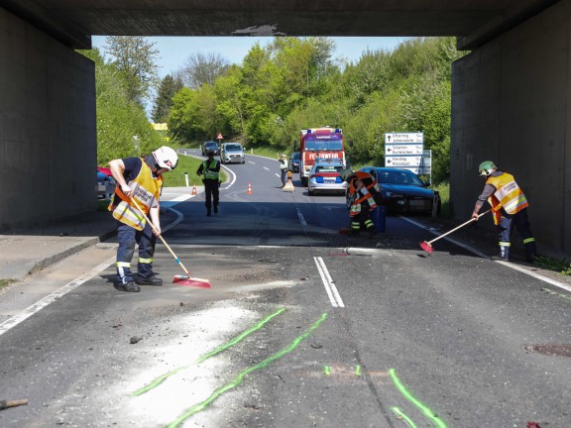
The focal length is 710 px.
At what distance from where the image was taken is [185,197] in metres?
32.2

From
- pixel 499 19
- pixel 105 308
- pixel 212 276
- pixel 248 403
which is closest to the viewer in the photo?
pixel 248 403

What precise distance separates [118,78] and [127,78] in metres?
15.5

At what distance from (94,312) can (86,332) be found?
3.04 ft

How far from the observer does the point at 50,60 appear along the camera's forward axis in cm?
1817

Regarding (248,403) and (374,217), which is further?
(374,217)

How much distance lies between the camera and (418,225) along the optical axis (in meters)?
19.3

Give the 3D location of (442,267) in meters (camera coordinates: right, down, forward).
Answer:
(2.51, 0.86, 11.30)

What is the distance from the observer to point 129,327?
6.94 m

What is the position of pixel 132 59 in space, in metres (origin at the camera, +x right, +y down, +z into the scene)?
(-15.29, -15.39, 70.78)

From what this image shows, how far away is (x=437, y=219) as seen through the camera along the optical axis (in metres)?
21.0

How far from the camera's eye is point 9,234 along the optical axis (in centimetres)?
1499

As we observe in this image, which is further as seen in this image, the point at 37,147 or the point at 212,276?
the point at 37,147

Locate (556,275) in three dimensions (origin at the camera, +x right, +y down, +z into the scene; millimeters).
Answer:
(4069, 930, 10578)

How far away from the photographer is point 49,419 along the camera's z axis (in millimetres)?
4460

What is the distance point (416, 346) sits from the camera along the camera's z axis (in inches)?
247

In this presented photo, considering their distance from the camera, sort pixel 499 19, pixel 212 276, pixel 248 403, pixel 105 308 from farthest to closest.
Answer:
1. pixel 499 19
2. pixel 212 276
3. pixel 105 308
4. pixel 248 403

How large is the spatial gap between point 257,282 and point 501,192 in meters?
4.94

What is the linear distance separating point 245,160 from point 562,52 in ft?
215

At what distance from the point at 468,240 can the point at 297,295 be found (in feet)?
26.0

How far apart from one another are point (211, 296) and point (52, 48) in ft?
40.1

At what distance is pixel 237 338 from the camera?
6.45 m
